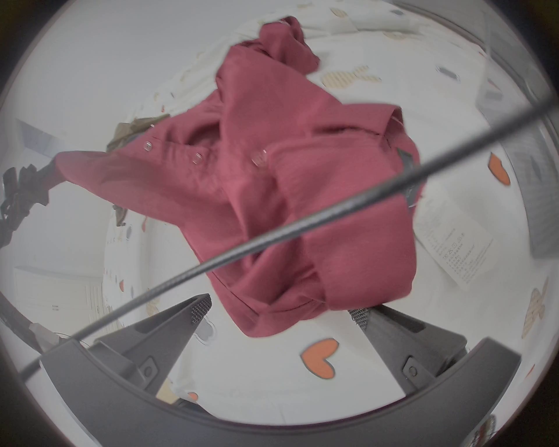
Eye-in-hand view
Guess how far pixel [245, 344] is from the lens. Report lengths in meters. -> About 0.129 m.
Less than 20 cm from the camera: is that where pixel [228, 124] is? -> Yes.
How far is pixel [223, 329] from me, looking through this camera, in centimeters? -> About 14.3 cm.
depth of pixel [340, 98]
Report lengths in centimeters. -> About 14.4 cm.
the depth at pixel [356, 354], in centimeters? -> About 8.9 cm.
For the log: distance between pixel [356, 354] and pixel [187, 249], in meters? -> About 0.230 m.
